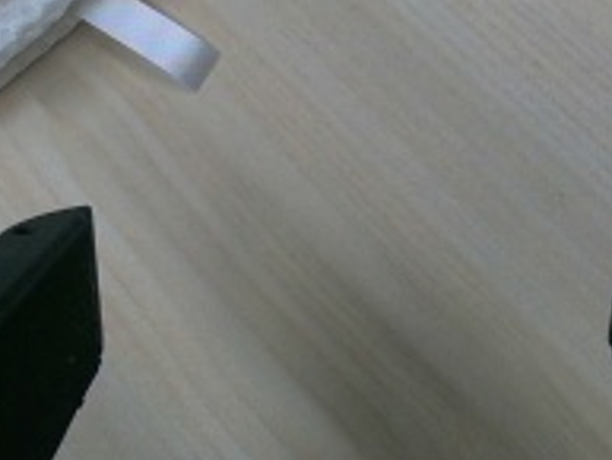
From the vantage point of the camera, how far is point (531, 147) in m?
0.14

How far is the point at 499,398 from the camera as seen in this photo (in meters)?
0.14

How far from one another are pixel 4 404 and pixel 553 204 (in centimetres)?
11.2

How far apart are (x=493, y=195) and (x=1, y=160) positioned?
110 mm

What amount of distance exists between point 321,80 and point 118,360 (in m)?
0.07

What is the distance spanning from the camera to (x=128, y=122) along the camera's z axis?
0.15 m

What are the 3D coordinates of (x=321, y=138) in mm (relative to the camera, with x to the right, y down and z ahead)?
(3, -20, 149)

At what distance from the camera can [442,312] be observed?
144mm

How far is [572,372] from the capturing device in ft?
0.46

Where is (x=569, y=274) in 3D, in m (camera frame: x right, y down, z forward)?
(0.054, 0.009, 0.142)

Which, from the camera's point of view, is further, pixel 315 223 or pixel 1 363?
pixel 315 223

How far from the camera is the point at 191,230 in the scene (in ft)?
0.49

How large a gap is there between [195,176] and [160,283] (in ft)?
0.08

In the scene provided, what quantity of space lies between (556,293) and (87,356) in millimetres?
94

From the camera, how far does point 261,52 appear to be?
152 millimetres

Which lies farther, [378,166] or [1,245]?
[378,166]

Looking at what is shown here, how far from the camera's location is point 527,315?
0.14 m

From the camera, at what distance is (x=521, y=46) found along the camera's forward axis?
0.15 m

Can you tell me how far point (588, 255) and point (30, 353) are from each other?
0.11m

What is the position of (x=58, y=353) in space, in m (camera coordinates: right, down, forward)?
(-0.030, 0.015, 0.084)
